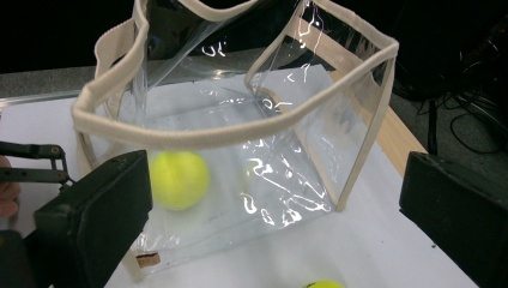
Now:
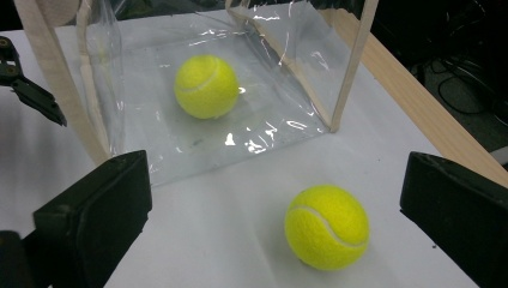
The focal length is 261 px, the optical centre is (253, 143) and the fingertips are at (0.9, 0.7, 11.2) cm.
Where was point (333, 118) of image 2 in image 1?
[341, 197]
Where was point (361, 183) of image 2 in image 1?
[364, 267]
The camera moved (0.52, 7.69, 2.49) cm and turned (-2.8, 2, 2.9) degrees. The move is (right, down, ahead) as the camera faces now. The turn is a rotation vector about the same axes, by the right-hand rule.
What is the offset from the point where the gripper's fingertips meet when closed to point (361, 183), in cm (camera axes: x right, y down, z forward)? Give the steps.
In image 1: (364, 267)
Lens distortion: small
Corrected for the turn = (364, 267) rotated by (2.8, -2, -2.9) degrees = (357, 245)
Disparity in y = 245 - 183 = 62 px
Pixels from centre = 245 - 143 = 102 px
Depth = (focal length × move down - pixels from centre × move ahead) / disparity = (261 × 7.69 - 102 × 2.49) / 62 = (2007.09 - 253.98) / 62 = 1753.11 / 62 = 28.3 cm
Right of the camera = (x - centre x) × depth / focal length = (361 - 253) × 28.3 / 261 = 11.7 cm
Down from the camera = (y - centre y) × depth / focal length = (183 - 143) × 28.3 / 261 = 4.3 cm
From the fingertips = (right, down, depth) - fingertips = (11.7, 4.3, 28.3) - (0.9, 0.7, 11.2) = (10.8, 3.6, 17.1) cm
Between the fingers? no
